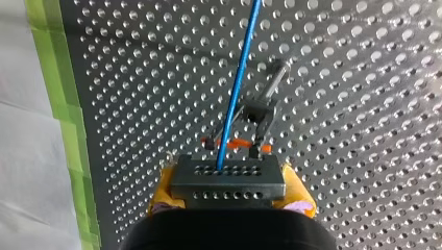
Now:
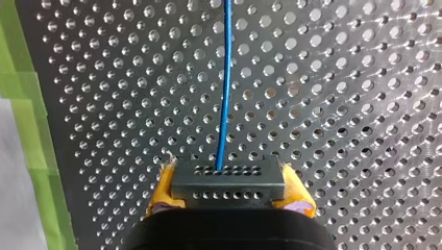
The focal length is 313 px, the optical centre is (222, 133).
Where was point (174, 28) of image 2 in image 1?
[189, 106]
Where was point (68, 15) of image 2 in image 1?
[110, 76]
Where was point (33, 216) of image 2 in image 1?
[68, 198]
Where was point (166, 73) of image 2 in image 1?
[178, 134]
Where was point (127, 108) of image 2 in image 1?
[146, 149]
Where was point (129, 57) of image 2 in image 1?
[153, 116]
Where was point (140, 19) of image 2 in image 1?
[164, 93]
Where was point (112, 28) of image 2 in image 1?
[142, 94]
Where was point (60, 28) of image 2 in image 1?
[103, 84]
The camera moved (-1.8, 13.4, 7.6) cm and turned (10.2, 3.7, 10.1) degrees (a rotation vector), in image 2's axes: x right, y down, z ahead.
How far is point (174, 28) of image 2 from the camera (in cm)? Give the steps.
In image 1: (189, 106)
Lens distortion: small
With the camera's turn undone = (189, 106) rotated by (-10.2, -3.7, -10.1) degrees = (169, 170)
Shift in y = 170 - 28 = 142 px
Pixels from centre = 170 - 133 = 37 px
Depth = (focal length * move down - pixels from centre * move ahead) / shift = (313 * 13.4 - 37 * 7.6) / 142 = (4194.2 - 281.2) / 142 = 3913 / 142 = 27.6 cm
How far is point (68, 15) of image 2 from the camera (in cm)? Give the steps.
In image 1: (110, 76)
Lens distortion: small
With the camera's turn undone = (110, 76) rotated by (-10.2, -3.7, -10.1) degrees = (85, 154)
Shift in y = 154 - 15 = 139 px
Pixels from centre = 154 - 133 = 21 px
Depth = (focal length * move down - pixels from centre * move ahead) / shift = (313 * 13.4 - 21 * 7.6) / 139 = (4194.2 - 159.6) / 139 = 4034.6 / 139 = 29.0 cm
